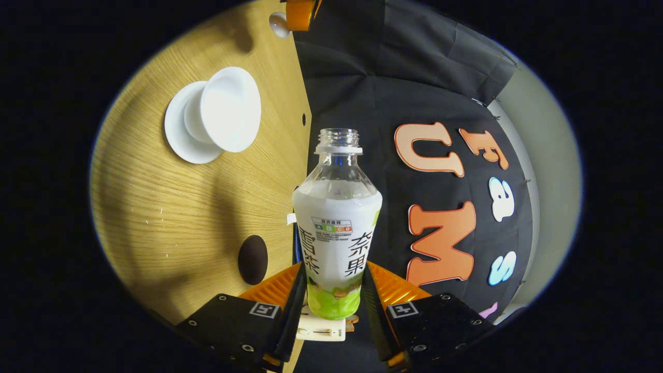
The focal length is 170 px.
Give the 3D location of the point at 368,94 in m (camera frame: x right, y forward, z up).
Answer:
(0.171, 0.664, 0.532)

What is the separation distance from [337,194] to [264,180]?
0.248 metres

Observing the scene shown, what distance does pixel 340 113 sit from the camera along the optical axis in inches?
25.50

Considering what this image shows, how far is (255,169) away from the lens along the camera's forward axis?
261 millimetres

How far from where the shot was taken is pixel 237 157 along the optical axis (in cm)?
20.1

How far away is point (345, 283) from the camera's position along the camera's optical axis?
0.104 meters

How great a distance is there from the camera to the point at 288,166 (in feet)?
1.430

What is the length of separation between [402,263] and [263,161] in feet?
1.727

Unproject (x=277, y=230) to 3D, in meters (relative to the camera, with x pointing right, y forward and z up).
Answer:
(-0.122, 0.344, -0.098)

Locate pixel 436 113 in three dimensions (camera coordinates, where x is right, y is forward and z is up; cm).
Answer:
(50.9, 61.3, 43.3)

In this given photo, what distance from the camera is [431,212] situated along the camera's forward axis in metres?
0.502

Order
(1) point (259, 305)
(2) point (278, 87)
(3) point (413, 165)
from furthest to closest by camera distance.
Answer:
(3) point (413, 165) > (2) point (278, 87) > (1) point (259, 305)

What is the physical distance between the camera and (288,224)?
413mm

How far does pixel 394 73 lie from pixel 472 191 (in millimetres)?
757

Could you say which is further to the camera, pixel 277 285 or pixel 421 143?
pixel 421 143

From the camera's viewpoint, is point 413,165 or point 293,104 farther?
point 413,165

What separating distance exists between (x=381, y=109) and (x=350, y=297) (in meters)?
0.761

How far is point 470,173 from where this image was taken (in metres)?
0.530

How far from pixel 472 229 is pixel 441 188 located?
23.0cm

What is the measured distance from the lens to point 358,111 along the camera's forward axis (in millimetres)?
641

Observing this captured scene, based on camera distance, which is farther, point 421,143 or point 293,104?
point 421,143

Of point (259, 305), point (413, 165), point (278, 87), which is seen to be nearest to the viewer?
point (259, 305)

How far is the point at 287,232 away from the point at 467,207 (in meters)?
0.649
